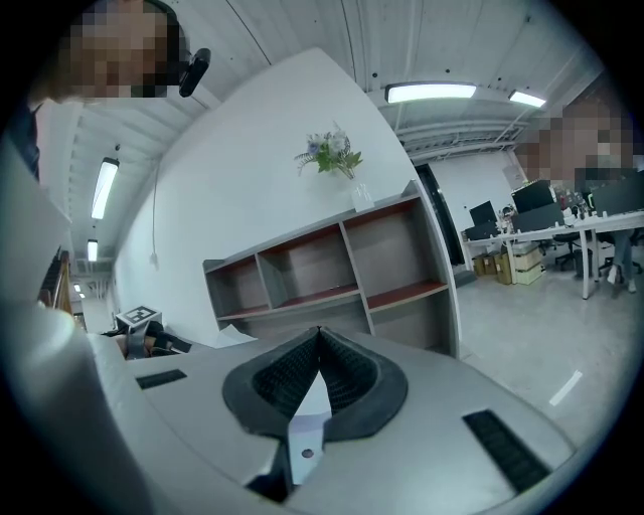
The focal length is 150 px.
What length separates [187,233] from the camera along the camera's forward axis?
80.9 cm

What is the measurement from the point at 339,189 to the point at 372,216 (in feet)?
0.638

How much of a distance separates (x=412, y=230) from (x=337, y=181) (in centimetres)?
34.9

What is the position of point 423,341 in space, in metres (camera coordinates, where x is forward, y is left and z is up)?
(0.485, -0.398, -0.339)

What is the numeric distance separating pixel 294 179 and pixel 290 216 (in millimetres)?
172

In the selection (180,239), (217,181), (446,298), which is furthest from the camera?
(180,239)

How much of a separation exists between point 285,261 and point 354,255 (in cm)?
28.5

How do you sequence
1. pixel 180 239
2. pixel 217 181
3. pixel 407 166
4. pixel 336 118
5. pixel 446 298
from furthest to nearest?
pixel 180 239
pixel 217 181
pixel 336 118
pixel 407 166
pixel 446 298

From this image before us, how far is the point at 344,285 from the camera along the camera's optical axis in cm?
56.6

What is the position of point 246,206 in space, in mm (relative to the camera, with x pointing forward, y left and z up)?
(685, 372, 239)

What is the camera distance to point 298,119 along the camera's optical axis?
2.080 ft

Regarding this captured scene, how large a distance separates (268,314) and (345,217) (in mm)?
529

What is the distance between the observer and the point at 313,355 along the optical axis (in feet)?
0.312

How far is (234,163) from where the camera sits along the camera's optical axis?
719 millimetres

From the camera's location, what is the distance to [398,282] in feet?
1.705

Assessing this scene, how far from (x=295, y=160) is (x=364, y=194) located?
15.17 inches

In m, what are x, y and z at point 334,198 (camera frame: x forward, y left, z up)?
(0.584, -0.051, 0.226)

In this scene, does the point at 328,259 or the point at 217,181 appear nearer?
the point at 328,259

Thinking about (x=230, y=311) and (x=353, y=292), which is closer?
(x=353, y=292)

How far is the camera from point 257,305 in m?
0.659

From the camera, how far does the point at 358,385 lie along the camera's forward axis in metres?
0.065

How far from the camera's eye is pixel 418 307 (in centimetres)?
49.6

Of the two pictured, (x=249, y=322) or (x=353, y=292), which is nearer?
(x=353, y=292)
